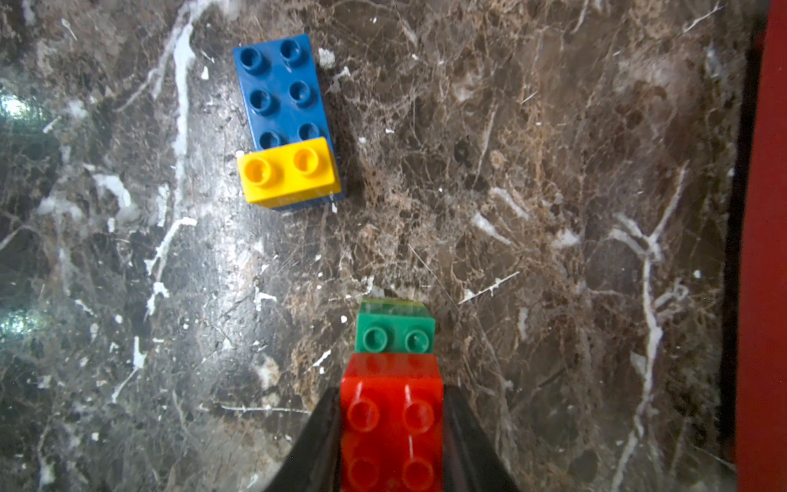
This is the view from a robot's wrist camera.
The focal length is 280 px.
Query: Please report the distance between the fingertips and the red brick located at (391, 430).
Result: 1.3 cm
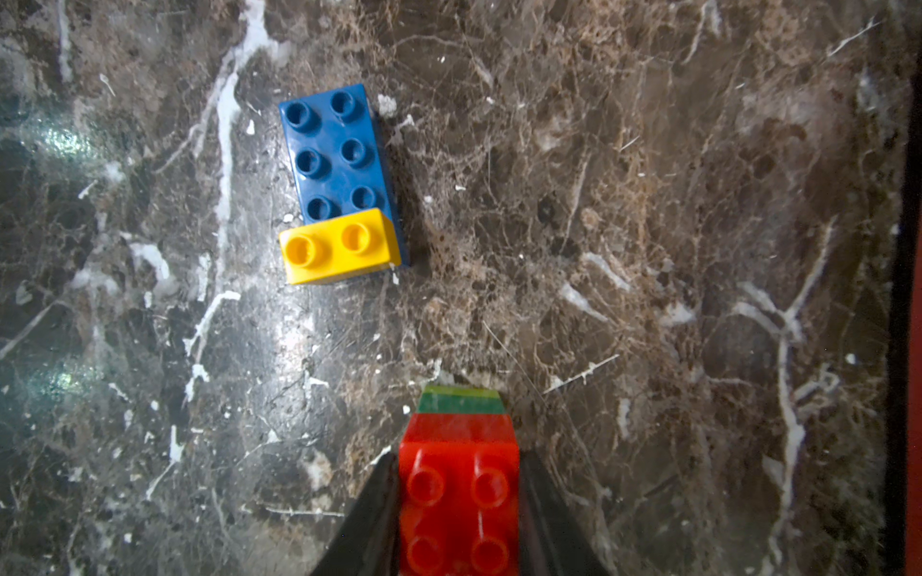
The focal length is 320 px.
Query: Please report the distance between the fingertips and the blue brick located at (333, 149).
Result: 10.9 cm
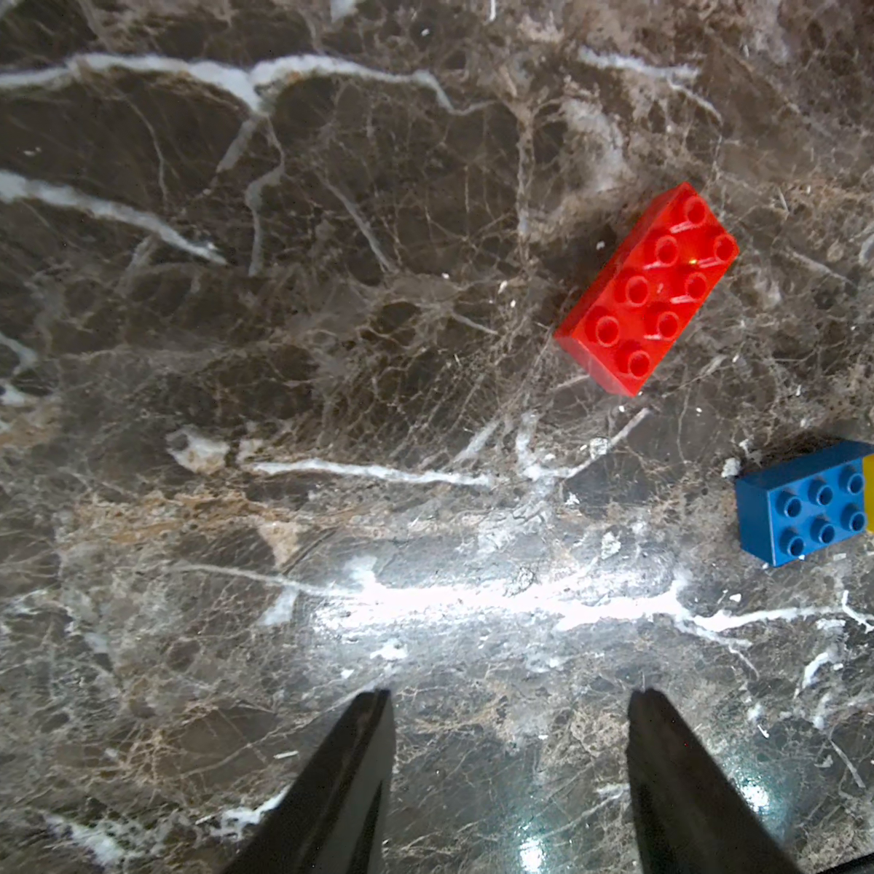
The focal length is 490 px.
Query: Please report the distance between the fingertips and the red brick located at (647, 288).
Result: 12.6 cm
